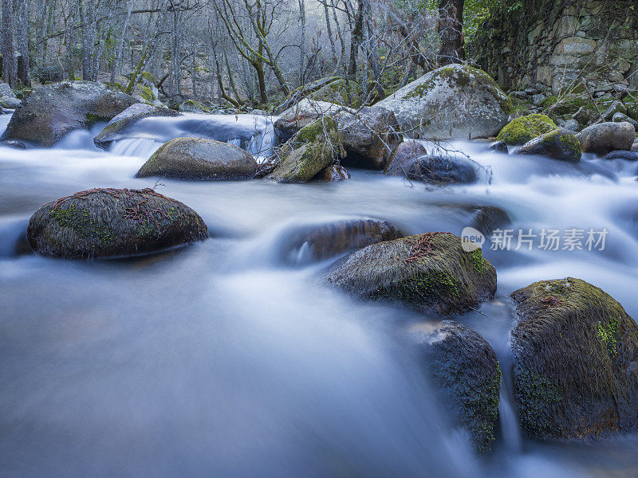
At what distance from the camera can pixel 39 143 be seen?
7.91 metres

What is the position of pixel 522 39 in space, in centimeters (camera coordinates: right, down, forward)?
(601, -590, 1272)

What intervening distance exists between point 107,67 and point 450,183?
2627 centimetres

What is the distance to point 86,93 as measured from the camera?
9.06m

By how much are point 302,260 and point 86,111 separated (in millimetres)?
7630

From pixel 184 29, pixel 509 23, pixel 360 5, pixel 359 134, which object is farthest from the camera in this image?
pixel 184 29

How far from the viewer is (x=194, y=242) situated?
3.62 m

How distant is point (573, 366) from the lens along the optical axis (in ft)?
7.21

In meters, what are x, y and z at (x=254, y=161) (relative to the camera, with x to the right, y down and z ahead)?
(-0.95, -1.15, 6.38)

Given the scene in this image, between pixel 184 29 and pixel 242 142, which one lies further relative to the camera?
pixel 184 29

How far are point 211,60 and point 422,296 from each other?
2888 centimetres

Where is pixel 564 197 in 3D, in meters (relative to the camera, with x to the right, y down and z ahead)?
(3.46, -0.59, 6.08)

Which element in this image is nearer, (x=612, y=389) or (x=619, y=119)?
(x=612, y=389)

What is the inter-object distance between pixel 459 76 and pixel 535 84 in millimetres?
4177

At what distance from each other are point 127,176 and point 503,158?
604 cm

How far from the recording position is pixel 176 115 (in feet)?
30.4

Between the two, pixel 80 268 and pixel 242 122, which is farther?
pixel 242 122

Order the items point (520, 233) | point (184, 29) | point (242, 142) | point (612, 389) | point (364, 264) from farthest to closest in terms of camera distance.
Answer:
1. point (184, 29)
2. point (242, 142)
3. point (520, 233)
4. point (364, 264)
5. point (612, 389)

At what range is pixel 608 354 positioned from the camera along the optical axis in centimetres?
228

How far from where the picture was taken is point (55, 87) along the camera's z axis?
28.9ft

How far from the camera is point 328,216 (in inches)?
154

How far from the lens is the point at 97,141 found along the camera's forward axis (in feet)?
26.9

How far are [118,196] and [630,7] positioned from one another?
1266 cm
